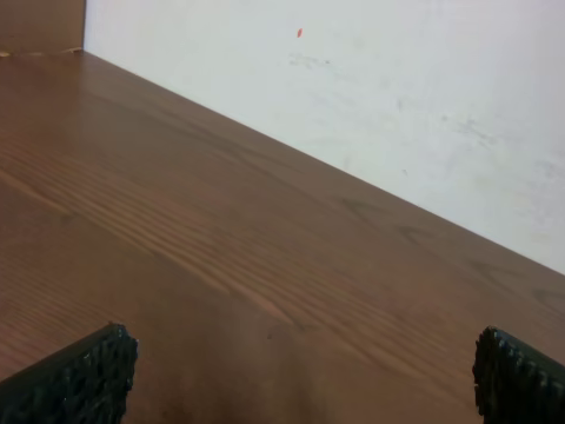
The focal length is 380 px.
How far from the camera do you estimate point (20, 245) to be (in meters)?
0.297

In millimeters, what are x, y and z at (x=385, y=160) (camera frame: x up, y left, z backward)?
(77, -156, -568)

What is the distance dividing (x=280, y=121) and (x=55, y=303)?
1.328ft

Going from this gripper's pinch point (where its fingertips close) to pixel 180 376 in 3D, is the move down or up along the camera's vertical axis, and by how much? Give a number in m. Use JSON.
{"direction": "down", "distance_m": 0.074}

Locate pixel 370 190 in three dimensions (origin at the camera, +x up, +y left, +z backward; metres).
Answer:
(0.033, -0.135, -0.577)

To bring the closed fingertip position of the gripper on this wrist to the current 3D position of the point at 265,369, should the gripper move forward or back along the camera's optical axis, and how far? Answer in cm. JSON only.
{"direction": "forward", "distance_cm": 18.2}

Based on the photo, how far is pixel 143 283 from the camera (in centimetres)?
30.4

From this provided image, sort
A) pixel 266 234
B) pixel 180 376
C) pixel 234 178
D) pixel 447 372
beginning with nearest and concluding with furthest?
pixel 180 376, pixel 447 372, pixel 266 234, pixel 234 178

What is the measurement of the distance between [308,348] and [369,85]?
0.376 m

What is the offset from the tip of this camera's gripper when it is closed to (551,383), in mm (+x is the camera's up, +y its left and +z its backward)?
(3, -42, 31)

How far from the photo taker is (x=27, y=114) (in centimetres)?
43.8

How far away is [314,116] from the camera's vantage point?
0.567 m

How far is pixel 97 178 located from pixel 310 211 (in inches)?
9.24

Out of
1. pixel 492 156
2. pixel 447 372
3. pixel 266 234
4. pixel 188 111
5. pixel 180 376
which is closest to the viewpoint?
pixel 180 376

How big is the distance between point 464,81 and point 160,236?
426mm

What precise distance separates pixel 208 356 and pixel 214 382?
0.066 ft

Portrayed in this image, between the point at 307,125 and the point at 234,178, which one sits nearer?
the point at 234,178

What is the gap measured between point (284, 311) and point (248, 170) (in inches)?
9.02

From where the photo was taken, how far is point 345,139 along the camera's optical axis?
57.1cm

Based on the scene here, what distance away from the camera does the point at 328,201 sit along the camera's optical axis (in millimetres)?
508

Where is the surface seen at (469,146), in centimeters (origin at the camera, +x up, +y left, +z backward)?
(9.3, -26.6, -52.5)

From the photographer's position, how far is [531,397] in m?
0.069

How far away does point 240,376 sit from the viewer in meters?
0.267

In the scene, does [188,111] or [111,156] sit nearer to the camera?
[111,156]

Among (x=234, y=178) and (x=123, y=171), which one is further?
(x=234, y=178)

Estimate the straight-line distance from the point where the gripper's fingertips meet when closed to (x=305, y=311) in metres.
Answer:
0.247

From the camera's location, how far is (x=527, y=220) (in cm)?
54.8
